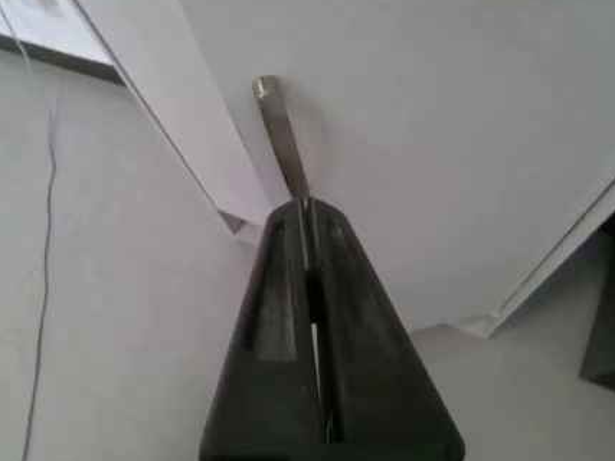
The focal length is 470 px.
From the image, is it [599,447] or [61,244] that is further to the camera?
[61,244]

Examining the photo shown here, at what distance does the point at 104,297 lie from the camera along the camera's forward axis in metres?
1.10

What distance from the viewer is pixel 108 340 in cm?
106.7

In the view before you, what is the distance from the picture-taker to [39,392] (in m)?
1.06

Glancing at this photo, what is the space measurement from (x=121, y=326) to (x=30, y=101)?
2.558ft

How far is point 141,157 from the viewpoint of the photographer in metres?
1.20

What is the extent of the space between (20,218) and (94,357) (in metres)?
0.46

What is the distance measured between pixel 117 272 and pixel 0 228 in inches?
16.44

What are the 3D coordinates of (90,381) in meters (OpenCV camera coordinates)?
(-0.507, 0.350, 1.044)

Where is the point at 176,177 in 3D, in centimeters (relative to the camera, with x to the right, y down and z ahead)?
(-33.1, -13.2, 115.7)

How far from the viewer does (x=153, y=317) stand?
1058mm

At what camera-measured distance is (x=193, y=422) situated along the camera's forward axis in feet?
3.17

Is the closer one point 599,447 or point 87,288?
point 599,447

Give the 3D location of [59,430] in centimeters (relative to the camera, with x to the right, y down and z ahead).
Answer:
(-56.9, 45.8, 101.9)

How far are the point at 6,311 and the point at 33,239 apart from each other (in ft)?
0.65

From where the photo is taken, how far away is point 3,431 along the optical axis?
1038 mm

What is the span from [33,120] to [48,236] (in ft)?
1.30

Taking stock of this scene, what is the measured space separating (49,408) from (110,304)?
0.27m

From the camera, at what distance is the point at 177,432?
972 millimetres

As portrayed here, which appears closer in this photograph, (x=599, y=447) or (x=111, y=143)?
(x=599, y=447)

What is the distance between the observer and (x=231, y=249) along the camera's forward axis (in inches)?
41.56
